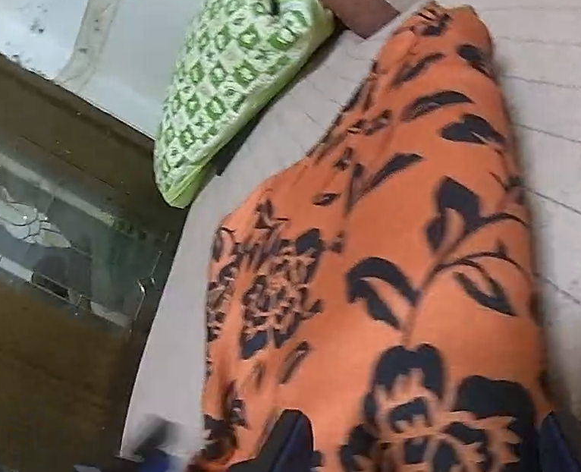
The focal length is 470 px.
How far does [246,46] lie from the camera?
67.5 centimetres

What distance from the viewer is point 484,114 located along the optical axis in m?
0.180

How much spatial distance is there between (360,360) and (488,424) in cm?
5.0

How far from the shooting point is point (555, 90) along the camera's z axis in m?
0.213

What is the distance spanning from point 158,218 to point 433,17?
1208mm

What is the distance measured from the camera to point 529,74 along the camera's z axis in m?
0.243

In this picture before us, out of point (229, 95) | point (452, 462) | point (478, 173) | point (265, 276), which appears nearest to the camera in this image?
point (452, 462)

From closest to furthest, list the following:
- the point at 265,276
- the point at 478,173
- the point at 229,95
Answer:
the point at 478,173
the point at 265,276
the point at 229,95

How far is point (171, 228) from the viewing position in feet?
4.348

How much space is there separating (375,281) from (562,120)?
5.11 inches

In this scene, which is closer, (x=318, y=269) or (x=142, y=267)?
(x=318, y=269)

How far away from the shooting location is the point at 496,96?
19.1cm

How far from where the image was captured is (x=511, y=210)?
15.7 cm

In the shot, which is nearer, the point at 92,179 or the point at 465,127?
the point at 465,127

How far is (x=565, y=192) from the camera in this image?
0.173 meters

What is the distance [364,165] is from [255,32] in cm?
52.6

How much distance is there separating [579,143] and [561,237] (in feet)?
0.171

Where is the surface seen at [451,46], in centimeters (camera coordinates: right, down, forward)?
(7.4, -9.5, 20.8)

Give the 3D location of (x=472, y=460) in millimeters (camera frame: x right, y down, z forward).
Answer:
(48, 63, 112)

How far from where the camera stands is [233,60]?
69.9cm

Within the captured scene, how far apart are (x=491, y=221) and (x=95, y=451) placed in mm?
1240

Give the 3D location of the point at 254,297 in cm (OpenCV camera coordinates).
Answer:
(-2.1, 3.4, 26.8)
